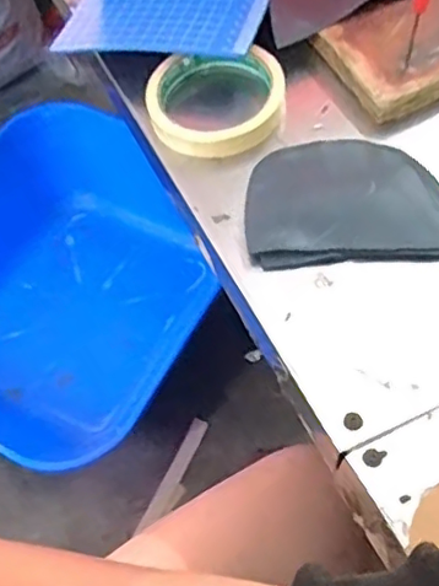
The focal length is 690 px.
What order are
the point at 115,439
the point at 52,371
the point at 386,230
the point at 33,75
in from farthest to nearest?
the point at 33,75
the point at 52,371
the point at 115,439
the point at 386,230

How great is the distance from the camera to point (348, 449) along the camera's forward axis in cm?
35.9

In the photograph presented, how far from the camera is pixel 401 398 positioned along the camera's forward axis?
37.1cm

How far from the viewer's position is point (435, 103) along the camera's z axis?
0.476 meters

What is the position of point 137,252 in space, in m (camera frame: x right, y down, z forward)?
(-0.152, -0.073, 1.315)

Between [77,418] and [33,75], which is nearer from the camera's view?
[77,418]

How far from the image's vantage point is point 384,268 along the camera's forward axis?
41.4cm

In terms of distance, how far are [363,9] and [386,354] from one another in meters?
0.255

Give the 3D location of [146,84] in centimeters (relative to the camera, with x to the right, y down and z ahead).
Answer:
(-5.0, -14.2, 50.0)

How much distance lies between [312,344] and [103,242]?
38.81 inches

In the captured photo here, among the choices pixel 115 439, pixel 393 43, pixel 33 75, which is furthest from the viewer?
pixel 33 75

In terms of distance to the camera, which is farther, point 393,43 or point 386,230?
point 393,43

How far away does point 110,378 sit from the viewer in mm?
1226

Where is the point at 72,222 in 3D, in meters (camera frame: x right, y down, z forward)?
(-0.277, -0.129, 1.348)

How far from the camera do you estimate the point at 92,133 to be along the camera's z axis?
1330 mm

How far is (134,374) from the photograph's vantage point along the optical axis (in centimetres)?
122.4

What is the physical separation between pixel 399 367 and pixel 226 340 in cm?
69.2

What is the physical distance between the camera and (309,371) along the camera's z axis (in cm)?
38.7

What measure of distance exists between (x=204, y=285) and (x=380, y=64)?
0.824 m

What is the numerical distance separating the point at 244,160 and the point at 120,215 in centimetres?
91.5

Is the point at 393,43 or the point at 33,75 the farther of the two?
the point at 33,75

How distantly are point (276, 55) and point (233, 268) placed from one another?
167 millimetres

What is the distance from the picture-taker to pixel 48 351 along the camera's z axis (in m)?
1.246
